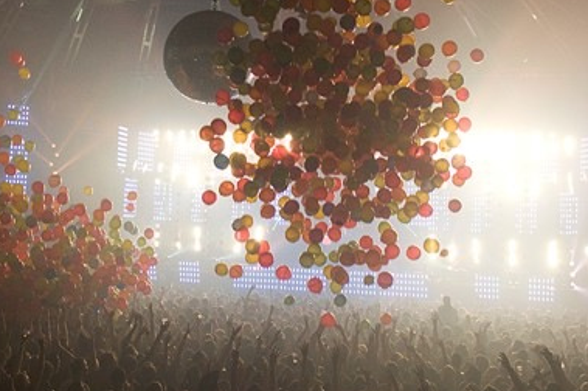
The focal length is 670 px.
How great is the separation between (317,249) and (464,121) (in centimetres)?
229

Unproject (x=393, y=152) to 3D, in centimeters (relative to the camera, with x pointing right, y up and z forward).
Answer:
(98, 43, 669)

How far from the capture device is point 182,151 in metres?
20.4

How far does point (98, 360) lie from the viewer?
5629 millimetres

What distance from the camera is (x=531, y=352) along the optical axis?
288 inches

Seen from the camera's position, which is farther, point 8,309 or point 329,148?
point 8,309

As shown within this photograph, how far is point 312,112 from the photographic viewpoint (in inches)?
251

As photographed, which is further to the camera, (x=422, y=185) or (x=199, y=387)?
(x=422, y=185)

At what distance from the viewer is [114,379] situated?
16.2 feet

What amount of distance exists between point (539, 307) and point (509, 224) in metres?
2.39

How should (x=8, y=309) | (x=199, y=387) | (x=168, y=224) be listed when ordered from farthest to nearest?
(x=168, y=224)
(x=8, y=309)
(x=199, y=387)

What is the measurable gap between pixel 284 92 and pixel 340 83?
0.54 m

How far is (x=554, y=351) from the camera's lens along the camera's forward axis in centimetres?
733

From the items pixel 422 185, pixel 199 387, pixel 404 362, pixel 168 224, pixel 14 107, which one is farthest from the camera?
pixel 168 224

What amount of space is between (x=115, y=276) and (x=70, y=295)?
0.89m

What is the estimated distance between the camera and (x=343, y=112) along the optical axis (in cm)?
636

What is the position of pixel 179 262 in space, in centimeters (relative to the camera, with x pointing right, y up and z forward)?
(-346, -200, 2043)

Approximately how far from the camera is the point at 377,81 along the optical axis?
6.65 m

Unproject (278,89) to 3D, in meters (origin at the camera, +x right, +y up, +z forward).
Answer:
(-0.15, 1.03, 6.42)

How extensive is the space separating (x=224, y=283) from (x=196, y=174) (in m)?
3.40

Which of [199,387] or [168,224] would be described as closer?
[199,387]

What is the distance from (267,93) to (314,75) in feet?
1.65

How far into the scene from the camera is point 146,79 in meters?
17.6
